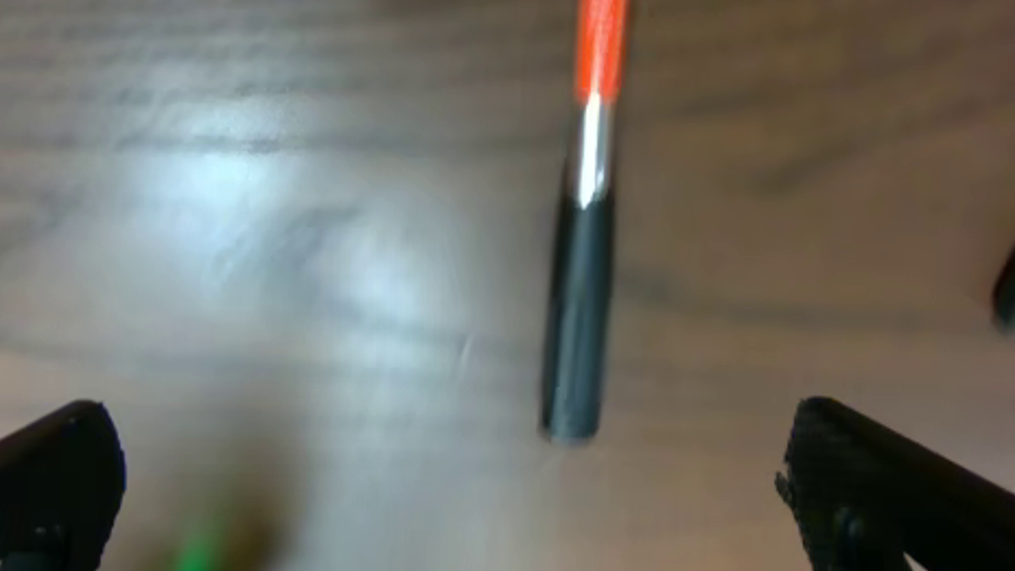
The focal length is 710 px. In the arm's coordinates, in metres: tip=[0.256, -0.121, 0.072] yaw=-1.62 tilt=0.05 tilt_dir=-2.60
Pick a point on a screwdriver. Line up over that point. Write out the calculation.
Screwdriver: at (580, 292)
Where the gripper would land: (430, 177)
Offset right in the picture ≈ 0.037 m
Offset up in the picture ≈ -0.027 m
Picture right, in the arm's axes = (cos(yaw), sin(yaw)) = (cos(-1.62), sin(-1.62)) = (-0.049, -0.999)
Picture up, in the arm's axes = (-sin(yaw), cos(yaw)) = (0.999, -0.049)
Move = offset right × picture right + offset up × picture up = 0.037 × (-0.049, -0.999) + (-0.027) × (0.999, -0.049) = (-0.029, -0.036) m
Goal = tip + move = (0.256, -0.121) + (-0.029, -0.036) = (0.227, -0.157) m
Length of the move = √((-0.029)² + (-0.036)²) = 0.046 m
Already lined up (within 0.02 m)? 0.046 ≥ 0.02, so no
